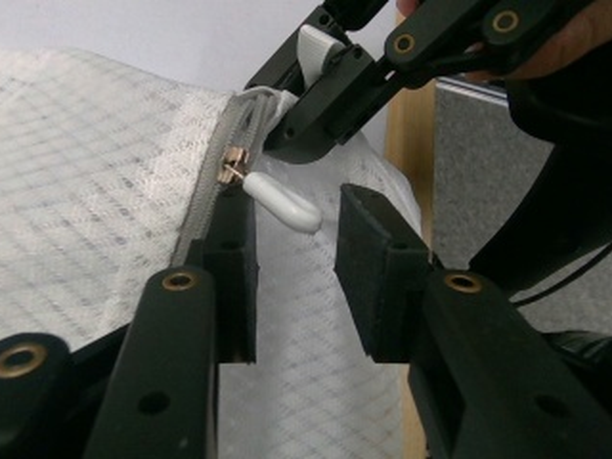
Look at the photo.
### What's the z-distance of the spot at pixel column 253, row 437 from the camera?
Its depth is about 12.9 cm.

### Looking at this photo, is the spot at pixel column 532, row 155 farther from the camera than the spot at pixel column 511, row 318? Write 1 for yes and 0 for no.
1

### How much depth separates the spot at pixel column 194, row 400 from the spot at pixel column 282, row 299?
Estimated 9.4 cm.

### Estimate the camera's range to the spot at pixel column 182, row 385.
4.8 cm or so.

